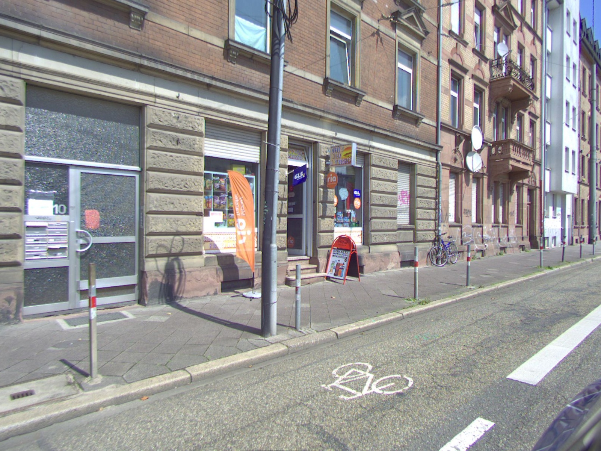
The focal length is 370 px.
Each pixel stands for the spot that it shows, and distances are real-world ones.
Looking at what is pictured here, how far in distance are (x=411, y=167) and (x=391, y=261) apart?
3.27 meters

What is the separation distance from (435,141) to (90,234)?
11.1 m

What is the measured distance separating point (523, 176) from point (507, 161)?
9.07ft

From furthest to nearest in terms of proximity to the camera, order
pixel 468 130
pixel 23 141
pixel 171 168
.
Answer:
pixel 468 130 → pixel 171 168 → pixel 23 141

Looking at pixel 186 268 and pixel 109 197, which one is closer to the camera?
pixel 109 197

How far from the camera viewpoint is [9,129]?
4.90m

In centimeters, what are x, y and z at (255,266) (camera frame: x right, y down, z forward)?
(-95, 83, 777)

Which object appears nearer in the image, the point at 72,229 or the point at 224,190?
the point at 72,229

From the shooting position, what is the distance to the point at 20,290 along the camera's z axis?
16.2 feet

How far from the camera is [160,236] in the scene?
6.39 meters

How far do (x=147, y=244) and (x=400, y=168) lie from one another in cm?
861

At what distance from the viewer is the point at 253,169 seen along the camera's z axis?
8242 mm

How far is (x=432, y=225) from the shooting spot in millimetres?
13144

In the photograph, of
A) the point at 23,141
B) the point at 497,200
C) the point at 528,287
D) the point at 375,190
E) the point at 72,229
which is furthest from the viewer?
the point at 497,200

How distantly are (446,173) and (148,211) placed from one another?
11192mm

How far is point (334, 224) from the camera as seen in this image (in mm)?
9588

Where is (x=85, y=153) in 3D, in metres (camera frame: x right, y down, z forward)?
(-3.43, -1.10, 5.74)

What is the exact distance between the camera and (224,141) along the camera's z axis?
24.8 feet

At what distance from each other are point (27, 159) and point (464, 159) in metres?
14.4

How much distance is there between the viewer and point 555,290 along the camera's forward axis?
9.06m

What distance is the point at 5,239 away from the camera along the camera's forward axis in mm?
4870

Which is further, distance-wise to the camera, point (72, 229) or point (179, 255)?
point (179, 255)

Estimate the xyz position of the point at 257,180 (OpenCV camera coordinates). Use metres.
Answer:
(-0.99, -0.97, 8.38)
